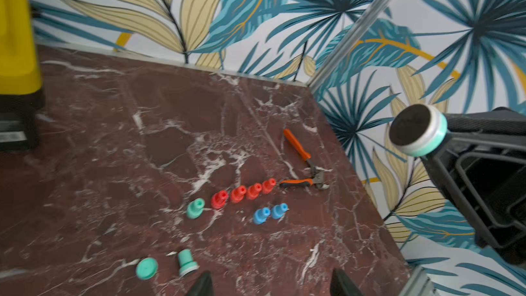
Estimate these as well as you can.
Report fingertip-to-teal cap located at <146, 269> range. A rough figure will do.
Around 31 cm.

